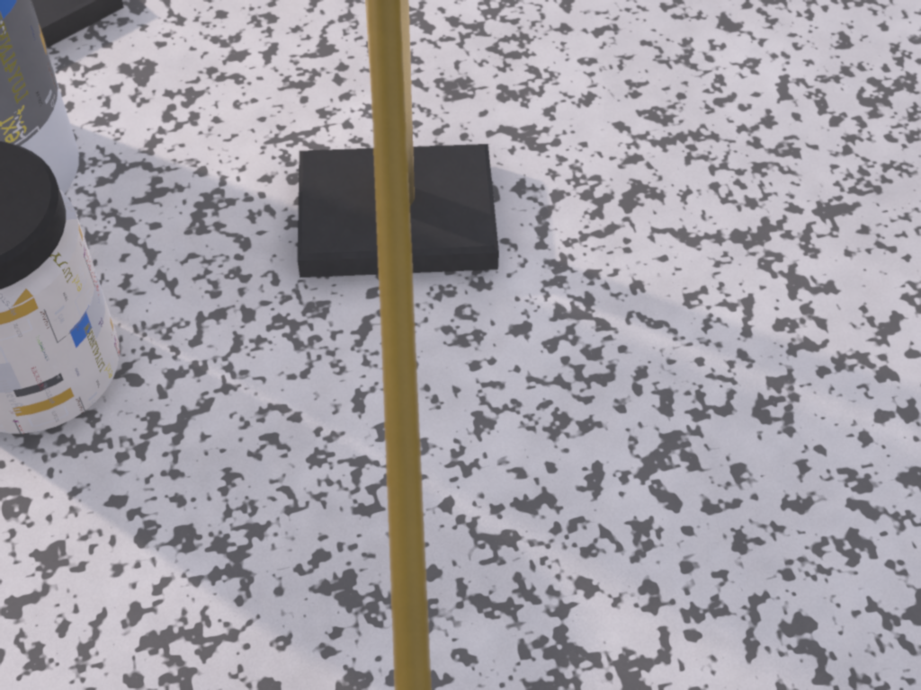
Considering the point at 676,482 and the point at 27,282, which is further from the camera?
the point at 676,482

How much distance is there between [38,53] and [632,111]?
10.19 inches

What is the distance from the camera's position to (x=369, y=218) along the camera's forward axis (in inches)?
21.67

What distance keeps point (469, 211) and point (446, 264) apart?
0.082 ft

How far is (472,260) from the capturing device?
0.55 m

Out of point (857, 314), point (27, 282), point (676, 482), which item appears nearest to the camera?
point (27, 282)

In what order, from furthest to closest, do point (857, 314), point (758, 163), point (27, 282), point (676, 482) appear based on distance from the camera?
1. point (758, 163)
2. point (857, 314)
3. point (676, 482)
4. point (27, 282)

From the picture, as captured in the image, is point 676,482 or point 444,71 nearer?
point 676,482

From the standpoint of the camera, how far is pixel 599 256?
559mm

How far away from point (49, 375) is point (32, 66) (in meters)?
0.13

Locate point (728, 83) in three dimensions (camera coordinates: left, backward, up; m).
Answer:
(-0.125, -0.621, 0.122)

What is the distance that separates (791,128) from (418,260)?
18.8cm

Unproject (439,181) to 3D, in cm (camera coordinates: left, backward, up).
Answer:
(0.9, -56.3, 6.9)

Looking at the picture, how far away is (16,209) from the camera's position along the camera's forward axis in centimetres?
44.2

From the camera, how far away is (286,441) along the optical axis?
1.655 ft

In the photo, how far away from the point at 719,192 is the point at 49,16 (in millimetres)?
328

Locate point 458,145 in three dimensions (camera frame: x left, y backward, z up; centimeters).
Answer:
(0.1, -57.6, 8.6)

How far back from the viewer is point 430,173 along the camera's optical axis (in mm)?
566

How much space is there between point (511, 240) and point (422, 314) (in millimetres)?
54

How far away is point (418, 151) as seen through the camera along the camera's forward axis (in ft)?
1.88

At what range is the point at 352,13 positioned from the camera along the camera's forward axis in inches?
25.52

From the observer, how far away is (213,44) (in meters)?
0.63
